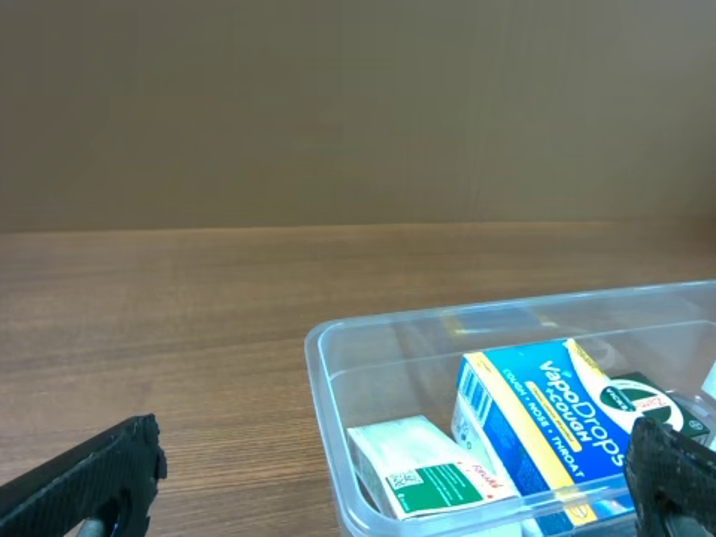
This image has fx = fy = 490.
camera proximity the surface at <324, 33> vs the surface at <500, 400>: The surface at <500, 400>
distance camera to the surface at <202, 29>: 19.3 inches
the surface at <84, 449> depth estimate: 3.1 inches
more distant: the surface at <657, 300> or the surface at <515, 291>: The surface at <515, 291>
